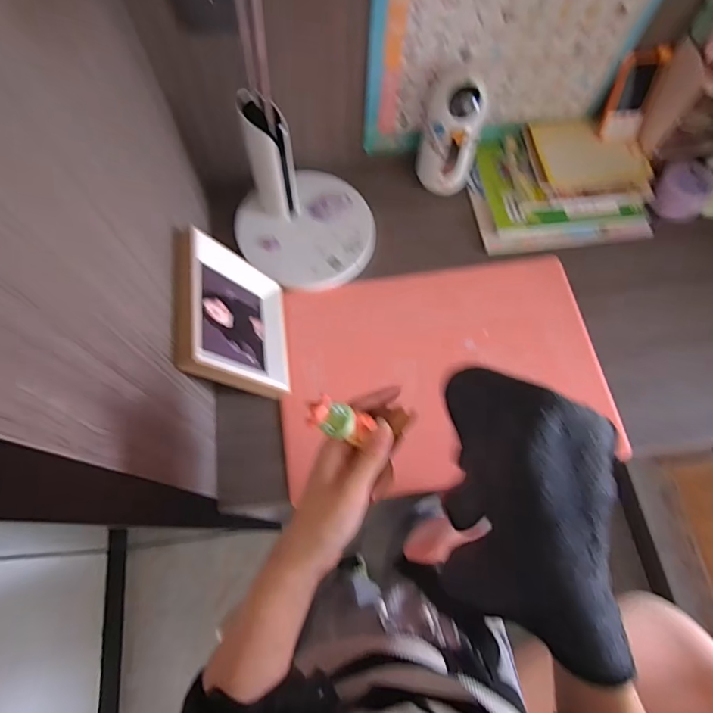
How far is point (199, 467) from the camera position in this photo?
1.730 ft

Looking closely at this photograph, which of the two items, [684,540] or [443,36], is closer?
[443,36]

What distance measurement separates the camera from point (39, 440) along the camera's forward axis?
24.8 centimetres

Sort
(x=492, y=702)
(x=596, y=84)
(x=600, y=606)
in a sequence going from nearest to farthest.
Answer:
(x=600, y=606), (x=492, y=702), (x=596, y=84)

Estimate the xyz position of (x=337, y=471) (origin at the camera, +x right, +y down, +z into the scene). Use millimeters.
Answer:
(-12, 76, 294)

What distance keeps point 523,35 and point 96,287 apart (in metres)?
0.64

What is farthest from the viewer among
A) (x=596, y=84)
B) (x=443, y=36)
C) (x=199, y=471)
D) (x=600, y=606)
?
(x=596, y=84)

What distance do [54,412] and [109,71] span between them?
0.33 metres

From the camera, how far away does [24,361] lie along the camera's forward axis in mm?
248

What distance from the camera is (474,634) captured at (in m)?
0.46

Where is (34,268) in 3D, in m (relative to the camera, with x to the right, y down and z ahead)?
(-0.188, -0.052, 0.261)

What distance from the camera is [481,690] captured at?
0.38 meters

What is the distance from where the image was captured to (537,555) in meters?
0.29

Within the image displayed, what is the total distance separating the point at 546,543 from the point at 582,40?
68.4cm

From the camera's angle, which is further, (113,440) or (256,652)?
(113,440)

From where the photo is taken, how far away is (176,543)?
1218 mm

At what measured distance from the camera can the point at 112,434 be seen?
1.080 ft

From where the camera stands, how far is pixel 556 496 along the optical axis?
274mm

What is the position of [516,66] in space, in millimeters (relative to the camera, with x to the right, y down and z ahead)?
(234, -423, 652)

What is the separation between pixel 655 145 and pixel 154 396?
31.70 inches

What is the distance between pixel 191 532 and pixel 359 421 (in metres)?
1.14

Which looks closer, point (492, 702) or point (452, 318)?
point (492, 702)

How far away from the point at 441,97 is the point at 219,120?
32.2cm
